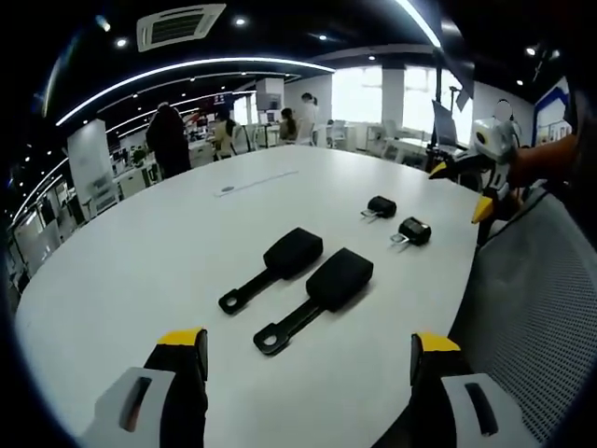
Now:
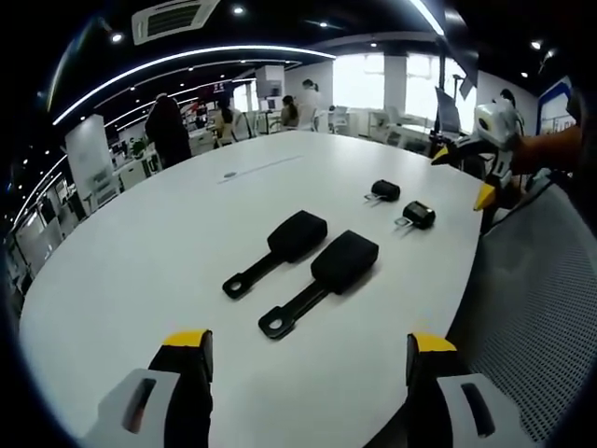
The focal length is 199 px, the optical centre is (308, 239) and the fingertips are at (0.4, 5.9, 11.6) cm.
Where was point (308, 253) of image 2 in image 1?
[303, 270]
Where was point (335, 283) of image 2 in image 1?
[329, 301]
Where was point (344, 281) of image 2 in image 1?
[338, 299]
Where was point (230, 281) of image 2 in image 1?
[226, 296]
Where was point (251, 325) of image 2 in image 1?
[246, 341]
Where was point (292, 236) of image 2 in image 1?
[288, 254]
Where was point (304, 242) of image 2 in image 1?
[300, 259]
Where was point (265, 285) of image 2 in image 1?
[260, 301]
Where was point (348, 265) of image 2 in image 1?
[343, 283]
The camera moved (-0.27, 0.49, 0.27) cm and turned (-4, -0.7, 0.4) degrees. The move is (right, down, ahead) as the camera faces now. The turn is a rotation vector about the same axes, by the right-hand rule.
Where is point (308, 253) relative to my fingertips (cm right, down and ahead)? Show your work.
Match in image 1: (303, 270)
Lens distortion: small
With the camera's turn undone = (303, 270) rotated by (4, 0.7, -0.4) degrees = (306, 256)
Shift in y = 256 - 253 = 3 px, too small to triangulate
Estimated depth ~ 26.6 cm
Right of the camera = (x - centre x) * depth / focal length = (308 - 308) * 26.6 / 199 = 0.0 cm
Down from the camera = (y - centre y) * depth / focal length = (253 - 239) * 26.6 / 199 = 1.9 cm
From the fingertips = (right, down, depth) - fingertips = (0.0, 1.9, 26.6) - (0.4, 5.9, 11.6) = (-0.4, -4.0, 15.0) cm
Between the fingers? no
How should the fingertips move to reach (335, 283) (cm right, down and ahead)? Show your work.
Match in image 1: (329, 301)
Lens distortion: small
With the camera's turn undone = (329, 301) rotated by (4, 0.7, -0.4) degrees = (331, 286)
Shift in x = 331 - 335 = -4 px, too small to triangulate
Estimated depth ~ 20.2 cm
Right of the camera = (x - centre x) * depth / focal length = (335 - 308) * 20.2 / 199 = 2.7 cm
Down from the camera = (y - centre y) * depth / focal length = (283 - 239) * 20.2 / 199 = 4.5 cm
From the fingertips = (right, down, depth) - fingertips = (2.7, 4.5, 20.2) - (0.4, 5.9, 11.6) = (2.3, -1.4, 8.6) cm
Between the fingers? no
